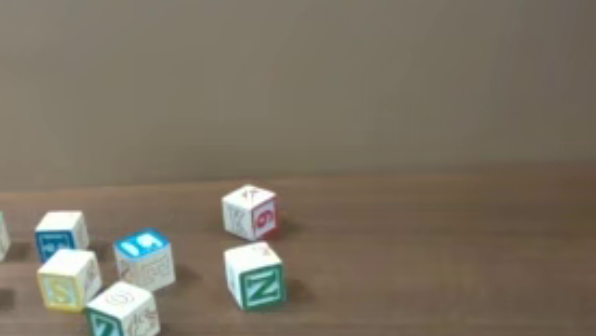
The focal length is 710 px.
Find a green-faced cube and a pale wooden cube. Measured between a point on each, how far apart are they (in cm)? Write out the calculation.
Green-faced cube: at (254, 267), depth ≈ 44.3 cm
Pale wooden cube: at (70, 278), depth ≈ 46.2 cm
Offset across the image ≈ 12.0 cm
Depth offset = 46.2 − 44.3 = 1.9 cm
Straight-line distance = √(offset across the image² + depth offset²) = √(12.0² + 1.9²) = 12.1 cm
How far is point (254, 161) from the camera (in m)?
0.639
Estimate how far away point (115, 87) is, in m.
0.625
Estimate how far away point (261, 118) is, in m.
0.620
